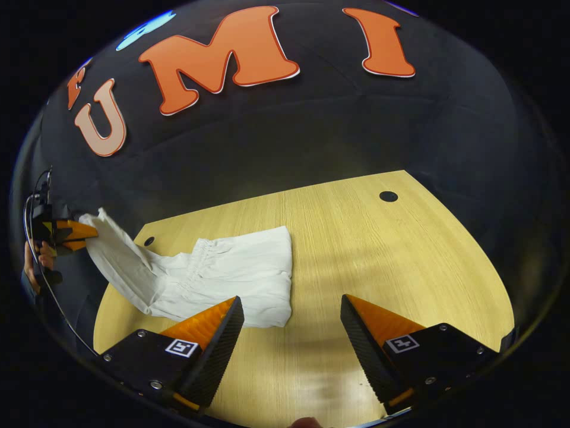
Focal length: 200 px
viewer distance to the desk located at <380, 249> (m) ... 0.36
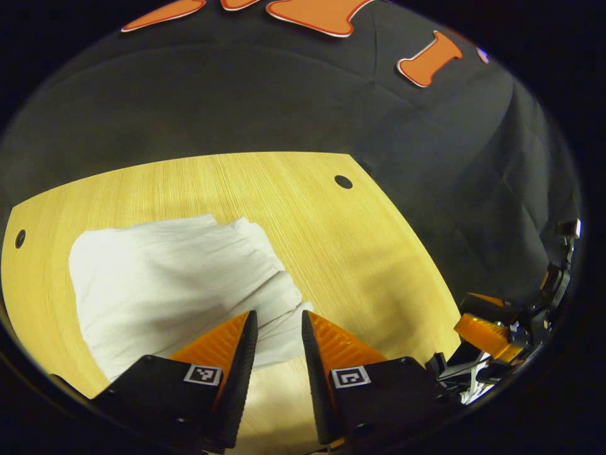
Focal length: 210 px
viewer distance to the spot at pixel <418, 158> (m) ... 0.52
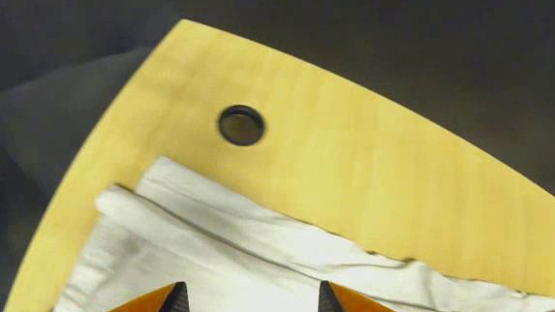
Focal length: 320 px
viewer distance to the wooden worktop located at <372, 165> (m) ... 0.37
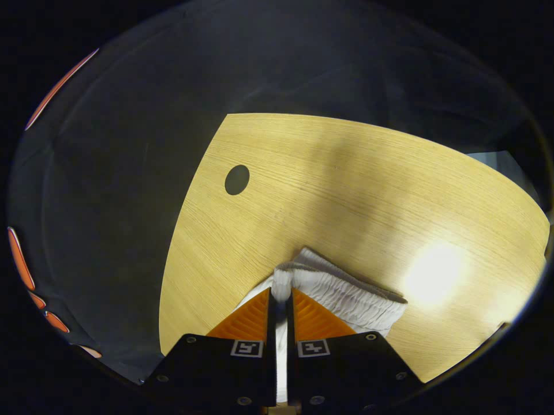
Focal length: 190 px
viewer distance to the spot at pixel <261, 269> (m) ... 0.24
